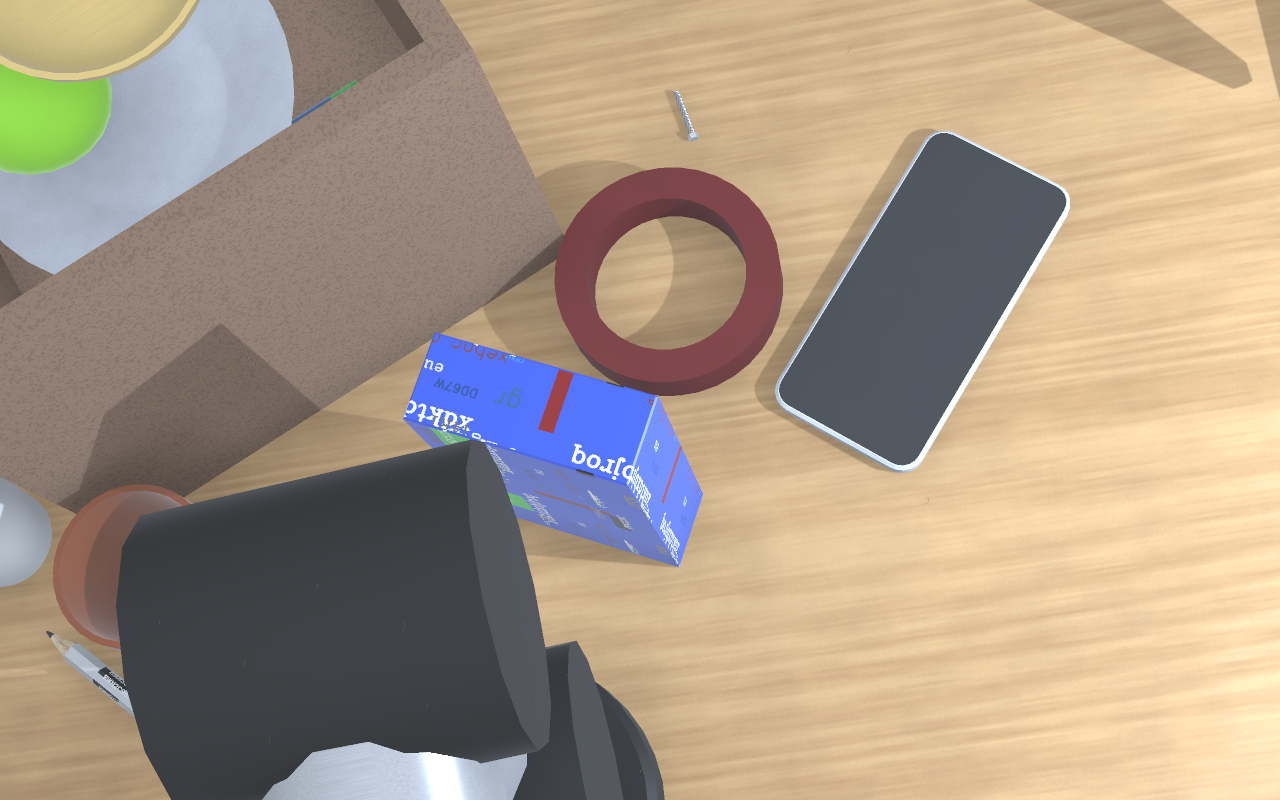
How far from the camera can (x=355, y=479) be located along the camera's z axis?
0.583 meters

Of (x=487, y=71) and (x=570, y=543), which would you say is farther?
(x=487, y=71)

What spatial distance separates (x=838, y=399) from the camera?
2.761 feet

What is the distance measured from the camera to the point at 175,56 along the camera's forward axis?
2.766 feet

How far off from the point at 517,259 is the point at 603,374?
69mm

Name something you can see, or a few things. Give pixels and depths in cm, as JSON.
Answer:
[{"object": "phone", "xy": [922, 300], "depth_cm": 84.9}]

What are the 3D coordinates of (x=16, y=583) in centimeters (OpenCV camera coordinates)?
(-30.5, 9.0, 88.0)

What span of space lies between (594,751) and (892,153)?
0.342 meters

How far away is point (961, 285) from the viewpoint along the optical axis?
0.849 metres

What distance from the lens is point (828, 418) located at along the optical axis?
840 millimetres

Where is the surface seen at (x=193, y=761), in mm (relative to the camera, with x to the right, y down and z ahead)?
(-139, 113, 561)

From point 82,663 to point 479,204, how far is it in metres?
0.294

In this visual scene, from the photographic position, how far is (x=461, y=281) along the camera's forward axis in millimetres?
848

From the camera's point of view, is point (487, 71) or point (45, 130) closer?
point (45, 130)

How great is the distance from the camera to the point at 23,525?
848mm

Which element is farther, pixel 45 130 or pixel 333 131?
pixel 45 130

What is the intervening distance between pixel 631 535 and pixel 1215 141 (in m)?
0.340

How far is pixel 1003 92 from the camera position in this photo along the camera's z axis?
0.880 m
